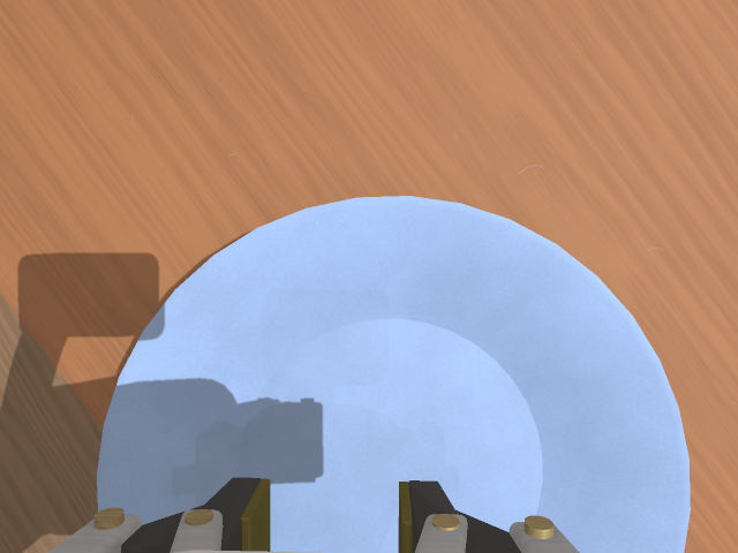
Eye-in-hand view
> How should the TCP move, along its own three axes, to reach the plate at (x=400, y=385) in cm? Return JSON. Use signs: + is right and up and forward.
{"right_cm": 1.6, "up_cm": 0.9, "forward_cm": 8.7}
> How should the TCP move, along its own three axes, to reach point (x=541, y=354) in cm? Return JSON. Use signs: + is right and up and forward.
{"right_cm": 6.7, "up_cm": 2.1, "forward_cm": 8.3}
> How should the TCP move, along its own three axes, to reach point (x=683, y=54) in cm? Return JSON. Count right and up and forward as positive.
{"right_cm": 12.2, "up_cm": 13.2, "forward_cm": 9.8}
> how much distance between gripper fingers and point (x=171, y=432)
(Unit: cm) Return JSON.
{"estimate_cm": 9.9}
